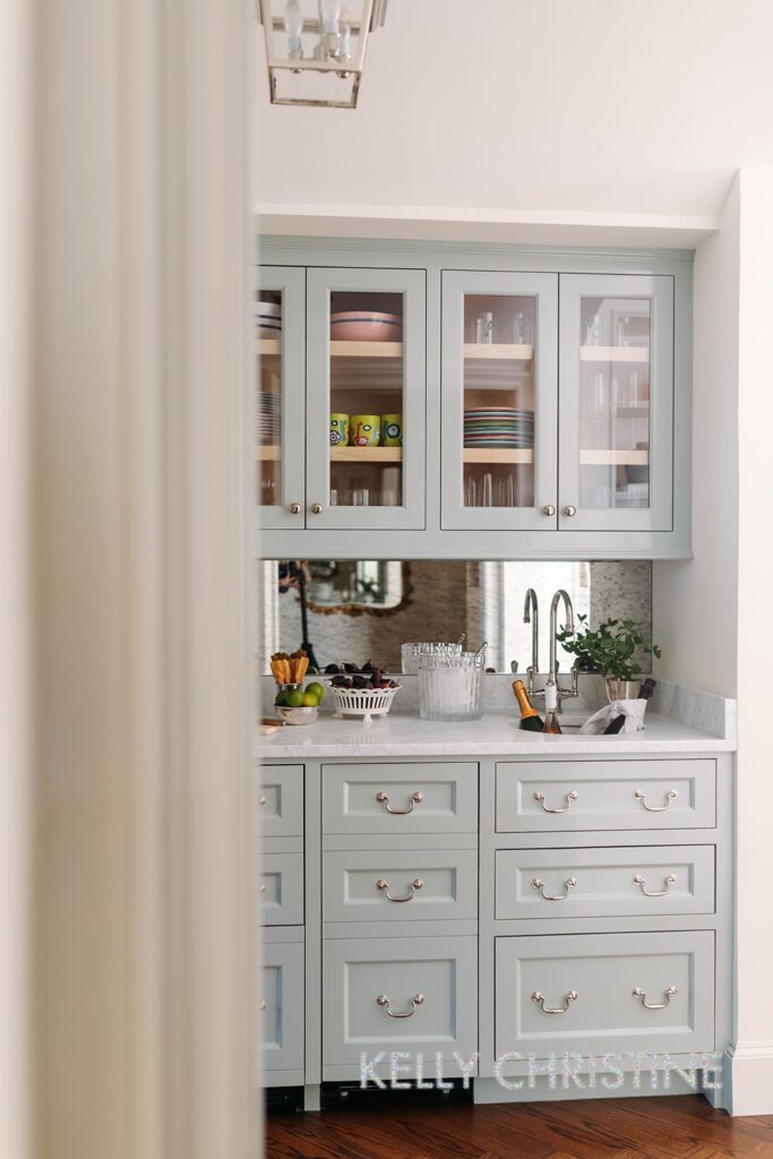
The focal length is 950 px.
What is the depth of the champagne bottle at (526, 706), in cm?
275.6
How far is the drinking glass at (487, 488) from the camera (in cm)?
274.6
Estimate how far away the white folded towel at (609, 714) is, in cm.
268.0
